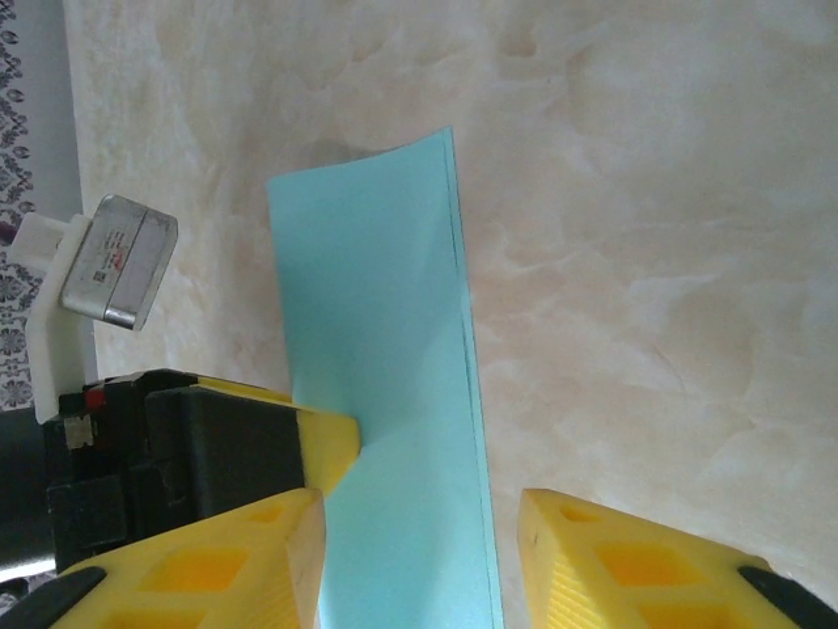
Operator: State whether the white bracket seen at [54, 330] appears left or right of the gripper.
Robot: left
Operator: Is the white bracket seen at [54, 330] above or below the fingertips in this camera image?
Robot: above
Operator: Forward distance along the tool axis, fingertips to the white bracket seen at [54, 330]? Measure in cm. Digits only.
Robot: 8
